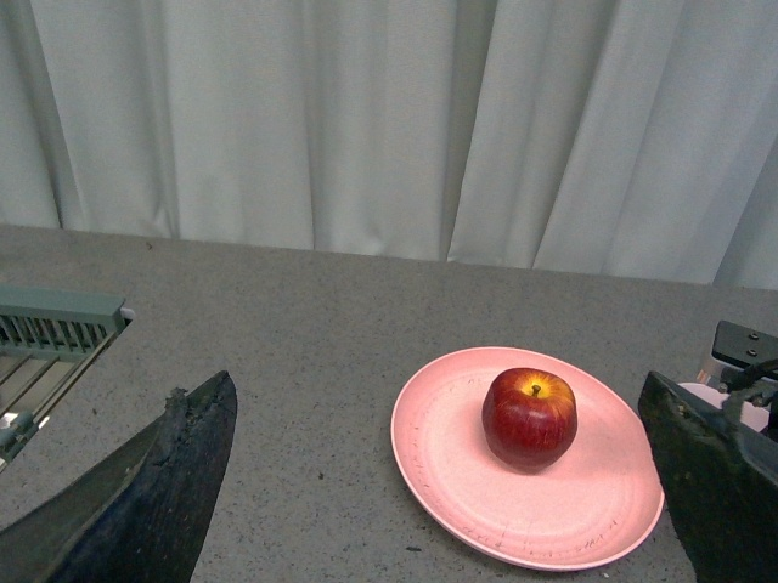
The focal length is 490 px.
Determine the axial distance between the fingertips and the plate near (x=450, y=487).
Answer: approx. 185 millimetres
Estimate the distance between the fingertips and the apple.
Answer: approx. 299 millimetres
Do I correct left or right to get aligned with the plate?
Answer: right
